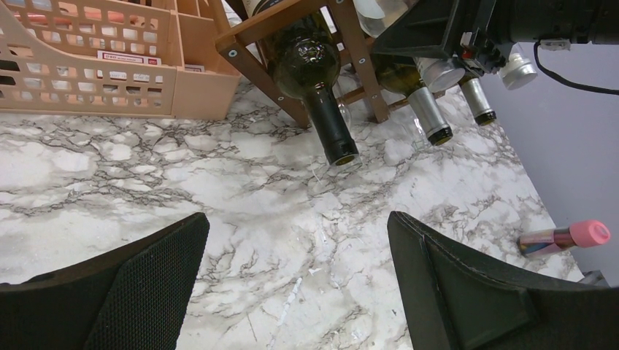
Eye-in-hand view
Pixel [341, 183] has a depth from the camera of 18.7 inches.
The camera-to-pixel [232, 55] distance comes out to 11.1 inches.
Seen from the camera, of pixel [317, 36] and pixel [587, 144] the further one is pixel [587, 144].
